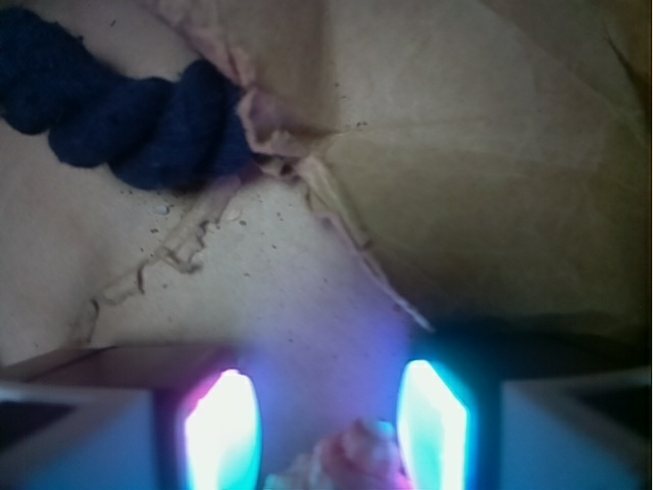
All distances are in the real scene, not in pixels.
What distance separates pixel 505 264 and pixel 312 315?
3.5 centimetres

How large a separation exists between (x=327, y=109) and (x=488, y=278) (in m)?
0.041

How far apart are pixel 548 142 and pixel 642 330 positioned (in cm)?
4.1

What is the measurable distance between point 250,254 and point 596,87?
0.072 meters

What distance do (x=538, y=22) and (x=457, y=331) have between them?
60 millimetres

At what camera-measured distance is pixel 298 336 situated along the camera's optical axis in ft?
0.194

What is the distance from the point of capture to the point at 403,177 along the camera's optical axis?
59 millimetres

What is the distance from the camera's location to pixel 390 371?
5.9 centimetres

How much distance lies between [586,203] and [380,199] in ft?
0.125

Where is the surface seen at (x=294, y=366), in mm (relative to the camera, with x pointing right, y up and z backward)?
(-3, -21, -59)

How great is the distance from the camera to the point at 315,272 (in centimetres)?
5.9

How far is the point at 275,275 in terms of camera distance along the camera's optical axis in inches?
2.33

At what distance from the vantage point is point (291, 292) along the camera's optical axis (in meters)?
0.059

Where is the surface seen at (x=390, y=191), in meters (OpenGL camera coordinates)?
(0.014, 0.010, -0.059)

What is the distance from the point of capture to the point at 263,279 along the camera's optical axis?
0.194ft

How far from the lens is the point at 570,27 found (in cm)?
5.7

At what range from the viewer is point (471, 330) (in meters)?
0.061

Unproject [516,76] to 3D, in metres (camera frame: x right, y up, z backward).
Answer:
(0.037, 0.032, -0.058)
